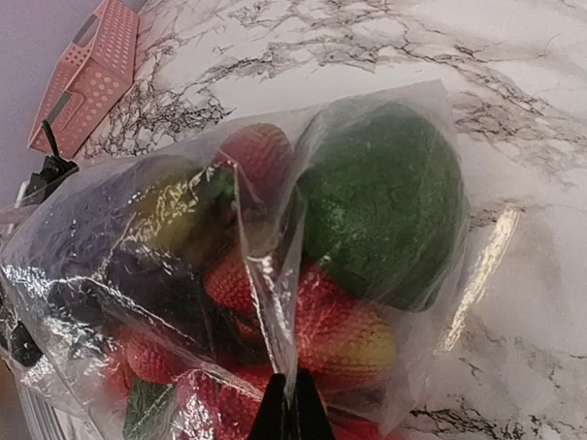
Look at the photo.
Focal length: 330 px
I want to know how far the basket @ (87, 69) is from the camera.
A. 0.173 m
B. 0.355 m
B. 0.355 m
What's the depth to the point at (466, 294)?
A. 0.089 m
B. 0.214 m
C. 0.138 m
C. 0.138 m
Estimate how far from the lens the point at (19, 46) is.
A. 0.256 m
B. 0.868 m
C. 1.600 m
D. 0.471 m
D. 0.471 m
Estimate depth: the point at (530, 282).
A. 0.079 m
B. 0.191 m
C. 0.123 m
C. 0.123 m
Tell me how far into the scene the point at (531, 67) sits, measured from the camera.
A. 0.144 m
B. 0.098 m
A. 0.144 m
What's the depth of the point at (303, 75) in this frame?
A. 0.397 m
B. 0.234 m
B. 0.234 m
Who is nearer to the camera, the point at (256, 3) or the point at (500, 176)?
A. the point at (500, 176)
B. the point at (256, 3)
A. the point at (500, 176)
